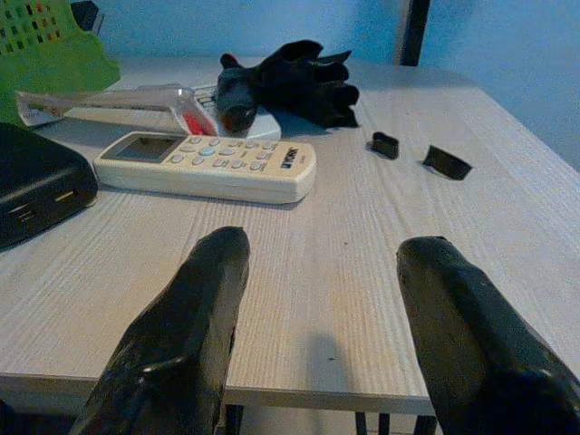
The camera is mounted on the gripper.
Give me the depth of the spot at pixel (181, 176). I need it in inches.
Depth: 9.1 in.

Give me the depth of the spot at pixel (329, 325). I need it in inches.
Depth: 6.3 in.

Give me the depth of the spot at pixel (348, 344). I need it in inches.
Depth: 6.0 in.

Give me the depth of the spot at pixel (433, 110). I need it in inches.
Depth: 15.3 in.

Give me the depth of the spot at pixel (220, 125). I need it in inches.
Depth: 11.1 in.

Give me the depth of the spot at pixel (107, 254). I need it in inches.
Depth: 7.7 in.

